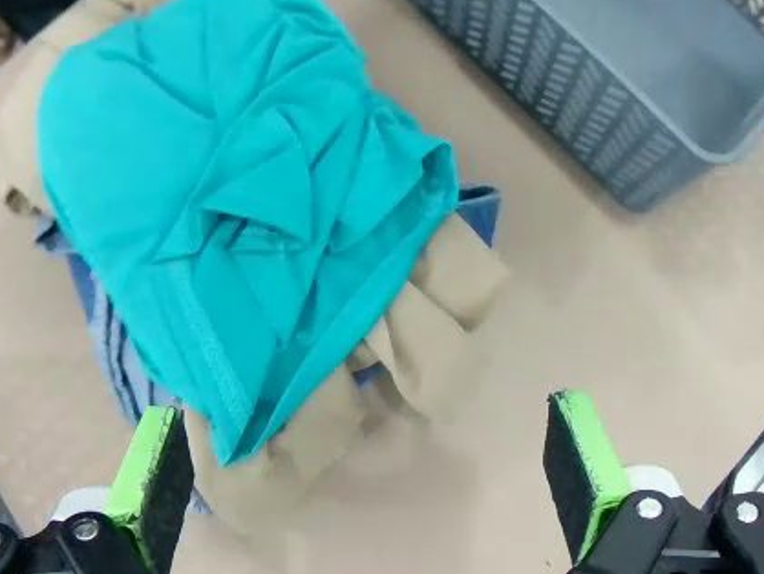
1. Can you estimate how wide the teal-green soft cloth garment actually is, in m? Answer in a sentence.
The width across the teal-green soft cloth garment works out to 0.191 metres.
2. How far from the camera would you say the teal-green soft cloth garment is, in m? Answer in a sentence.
The z-distance from the camera to the teal-green soft cloth garment is 0.292 metres.
